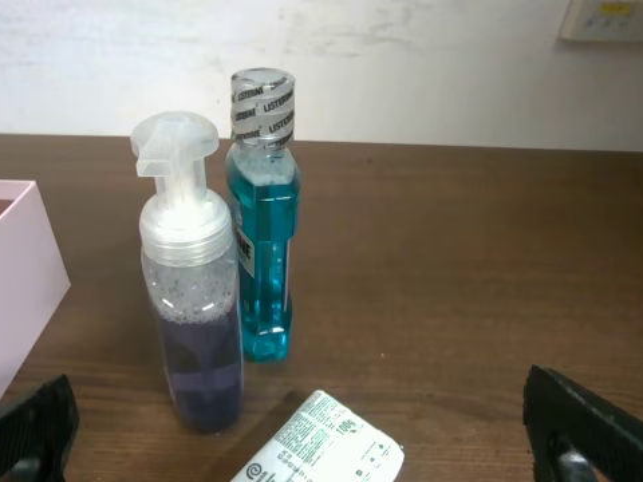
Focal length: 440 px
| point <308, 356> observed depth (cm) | 29 |
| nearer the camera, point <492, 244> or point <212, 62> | point <492, 244> |
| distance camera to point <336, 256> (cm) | 39 |
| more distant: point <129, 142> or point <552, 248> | point <129, 142> |
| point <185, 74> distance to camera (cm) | 54 |
